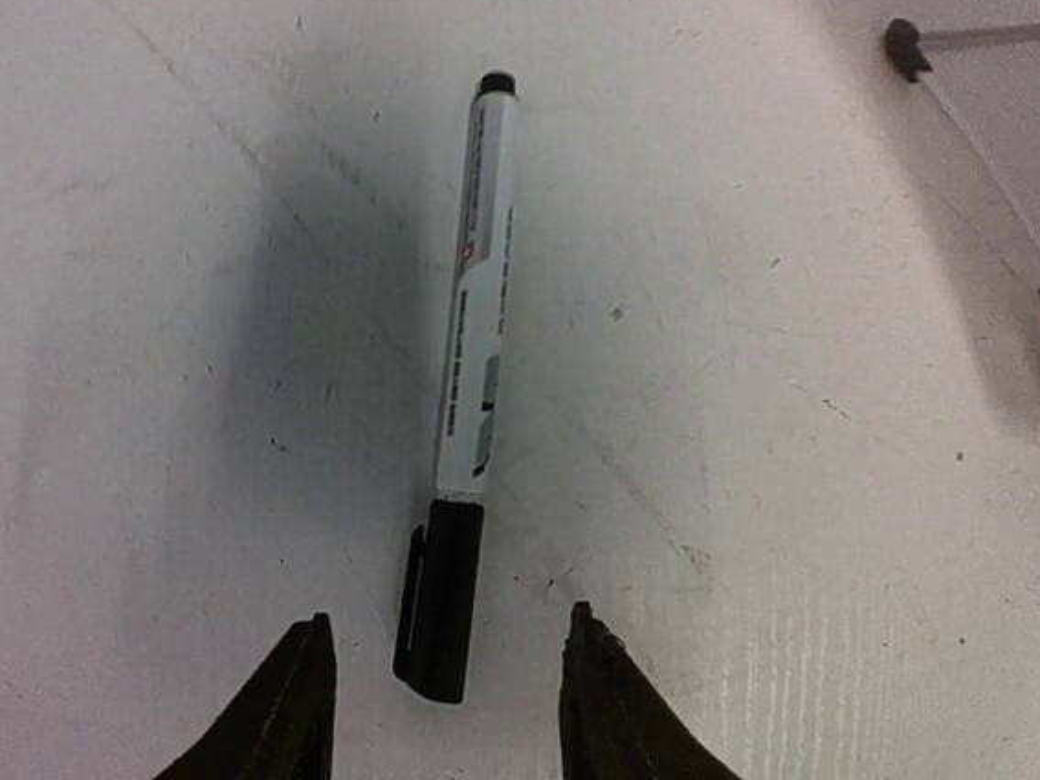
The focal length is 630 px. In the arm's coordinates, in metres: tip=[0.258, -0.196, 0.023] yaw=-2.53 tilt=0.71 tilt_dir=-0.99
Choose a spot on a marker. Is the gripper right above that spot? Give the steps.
Marker: pixel (430, 661)
Where the gripper would land: (453, 618)
Gap right in the image ≈ -0.004 m
Gap up in the image ≈ -0.009 m
Image right, in the arm's axes = (cos(yaw), sin(yaw)) = (cos(-2.53), sin(-2.53)) = (-0.819, -0.574)
Image up, in the arm's axes = (-sin(yaw), cos(yaw)) = (0.574, -0.819)
Move = gap right · image right + gap up · image up = -0.004 · (-0.819, -0.574) + (-0.009) · (0.574, -0.819) = (-0.002, 0.010) m
Target = tip + move = (0.258, -0.196) + (-0.002, 0.010) = (0.256, -0.186) m
Distance to move = √((-0.002)² + 0.010²) = 0.010 m
Lined up (within 0.02 m)? 0.010 < 0.02, so yes
